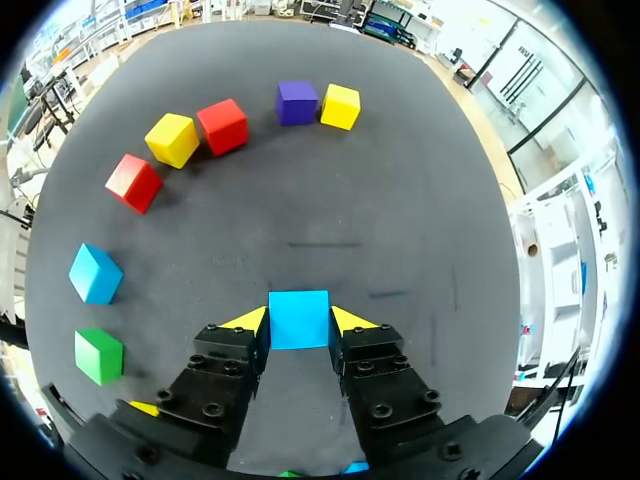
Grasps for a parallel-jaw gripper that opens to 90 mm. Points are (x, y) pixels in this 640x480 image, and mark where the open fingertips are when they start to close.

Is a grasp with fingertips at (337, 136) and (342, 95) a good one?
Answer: Yes

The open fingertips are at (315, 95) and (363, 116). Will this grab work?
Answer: Yes

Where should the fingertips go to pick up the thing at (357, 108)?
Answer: [[319, 97], [333, 127]]

